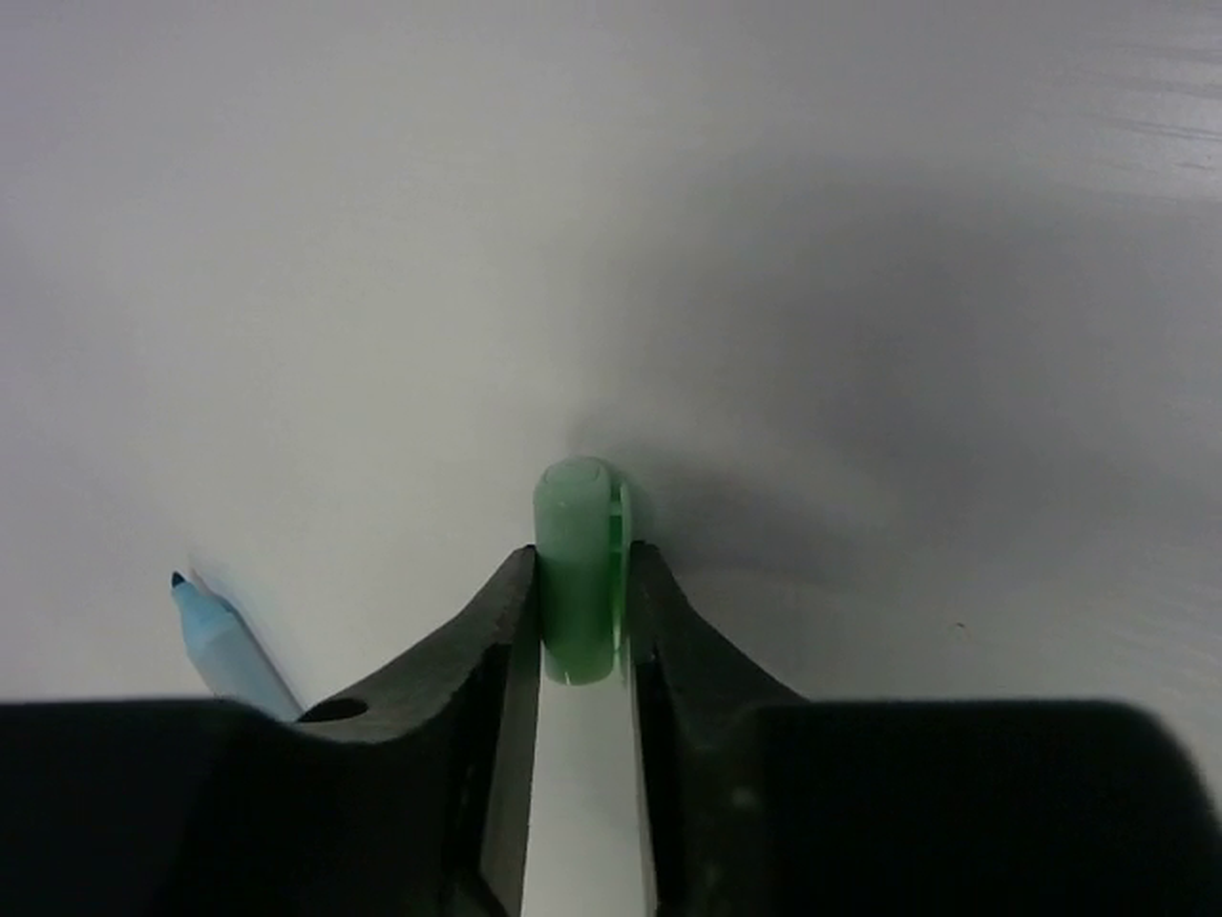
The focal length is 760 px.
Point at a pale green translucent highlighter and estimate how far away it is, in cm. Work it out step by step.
Location: (583, 520)
Opposite edges: (578, 459), (592, 680)
Size in pixels = √((592 − 578)² + (680 − 459)²) = 221 px
True size ≈ 4.3 cm
Depth = focal length × true size ÷ size in pixels = 760 × 4.3 ÷ 221 = 14.8 cm
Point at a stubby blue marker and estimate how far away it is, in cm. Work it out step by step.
Location: (226, 654)
Opposite edges: (199, 670), (253, 634)
Size in pixels = √((253 − 199)² + (670 − 634)²) = 65 px
True size ≈ 2.2 cm
Depth = focal length × true size ÷ size in pixels = 760 × 2.2 ÷ 65 = 25.7 cm
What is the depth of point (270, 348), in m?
0.212
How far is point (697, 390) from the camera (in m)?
0.139
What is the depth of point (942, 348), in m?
0.113
